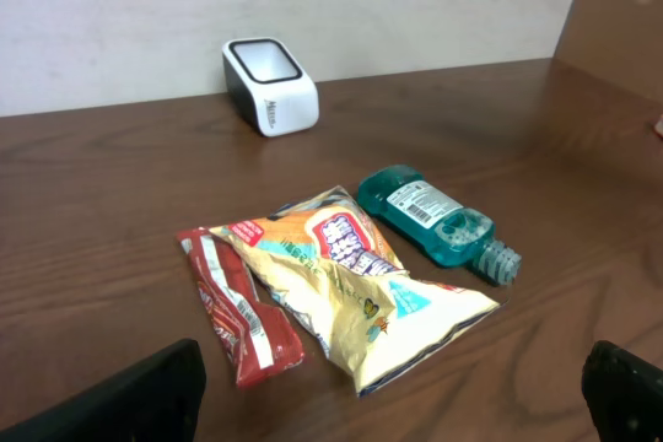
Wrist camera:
**Question:** A person stands opposite the camera, facing it. Is 'reach right from the red packet @ (x=253, y=327)' the right advice for getting the teal Listerine bottle @ (x=449, y=228)?
1. no
2. yes
**Answer:** 1

**Question:** Suppose someone pokes the teal Listerine bottle @ (x=449, y=228) so it slides right in the picture; does it go toward the centre or away from the centre of the frame?
1. toward the centre
2. away from the centre
**Answer:** 2

